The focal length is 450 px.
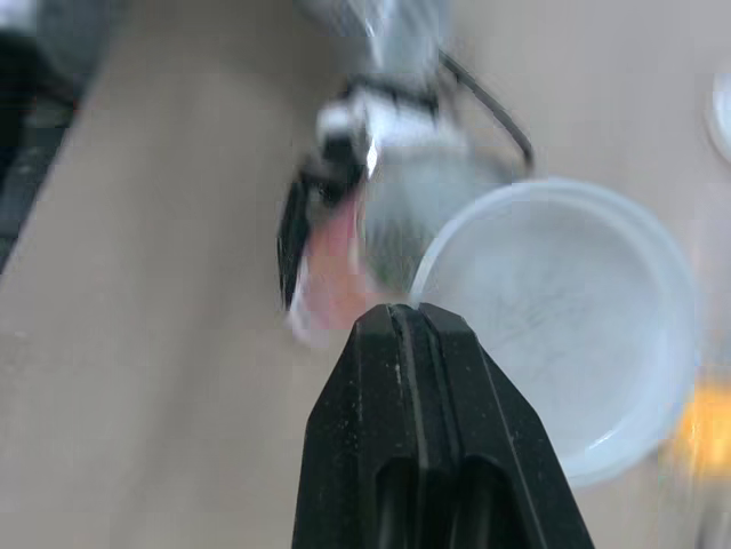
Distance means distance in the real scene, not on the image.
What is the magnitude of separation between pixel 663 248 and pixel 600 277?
0.059ft

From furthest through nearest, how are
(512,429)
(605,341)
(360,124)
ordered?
(360,124)
(605,341)
(512,429)

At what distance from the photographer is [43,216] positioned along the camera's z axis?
0.230m

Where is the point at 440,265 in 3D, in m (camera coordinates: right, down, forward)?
(0.019, -0.003, 0.116)

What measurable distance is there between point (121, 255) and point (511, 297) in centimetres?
21.1

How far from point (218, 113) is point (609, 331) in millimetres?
243

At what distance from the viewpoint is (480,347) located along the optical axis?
0.237 feet

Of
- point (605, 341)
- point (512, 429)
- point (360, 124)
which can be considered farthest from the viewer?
point (360, 124)

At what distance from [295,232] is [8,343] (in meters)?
0.153

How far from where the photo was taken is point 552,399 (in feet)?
0.382

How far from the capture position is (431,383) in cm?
6.5

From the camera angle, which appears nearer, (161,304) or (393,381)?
(393,381)

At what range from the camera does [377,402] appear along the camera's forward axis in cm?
6.2

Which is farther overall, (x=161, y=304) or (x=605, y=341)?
(x=161, y=304)

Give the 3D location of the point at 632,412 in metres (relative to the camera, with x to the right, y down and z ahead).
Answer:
(0.070, 0.036, 0.116)

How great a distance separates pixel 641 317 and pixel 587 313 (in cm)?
1.3

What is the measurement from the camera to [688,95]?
16.52 inches

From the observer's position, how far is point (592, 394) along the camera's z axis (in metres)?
0.117

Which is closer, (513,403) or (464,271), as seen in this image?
(513,403)

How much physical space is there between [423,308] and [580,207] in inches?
2.41

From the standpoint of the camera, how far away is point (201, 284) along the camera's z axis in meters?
0.251

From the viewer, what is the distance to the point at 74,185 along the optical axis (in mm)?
238

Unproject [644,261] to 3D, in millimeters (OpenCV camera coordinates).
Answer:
(73, -4, 116)
